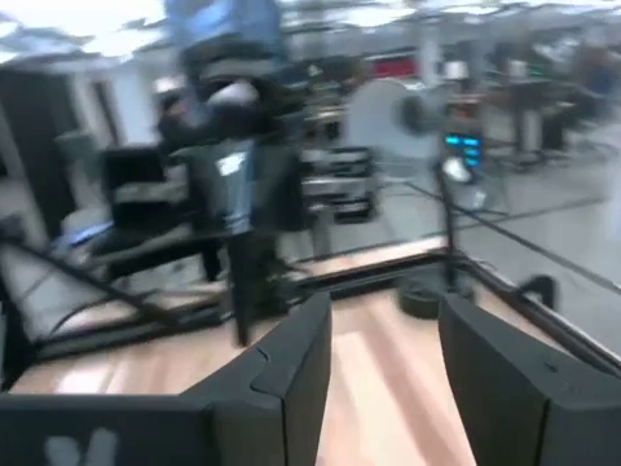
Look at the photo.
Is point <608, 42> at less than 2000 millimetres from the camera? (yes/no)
No
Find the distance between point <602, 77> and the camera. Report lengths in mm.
Somewhere near 4331 millimetres.
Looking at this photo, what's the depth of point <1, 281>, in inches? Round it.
Close to 25 inches.
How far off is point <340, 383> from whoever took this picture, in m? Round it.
Depth: 0.51 metres.
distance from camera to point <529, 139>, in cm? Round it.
Roughly 440 centimetres.
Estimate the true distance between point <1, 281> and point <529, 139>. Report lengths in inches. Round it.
191 inches or so.
